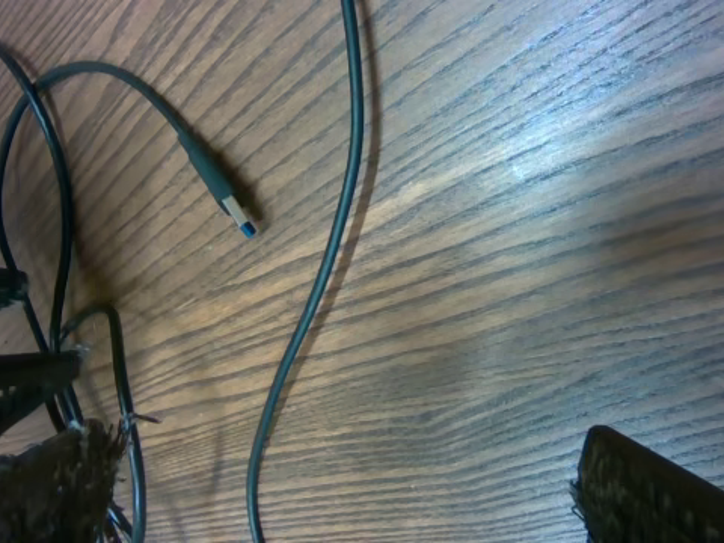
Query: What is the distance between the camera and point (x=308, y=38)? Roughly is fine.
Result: 16 cm
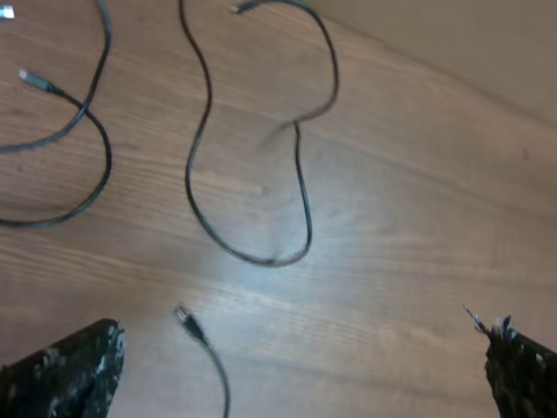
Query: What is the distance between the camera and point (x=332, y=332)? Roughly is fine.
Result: 45 cm
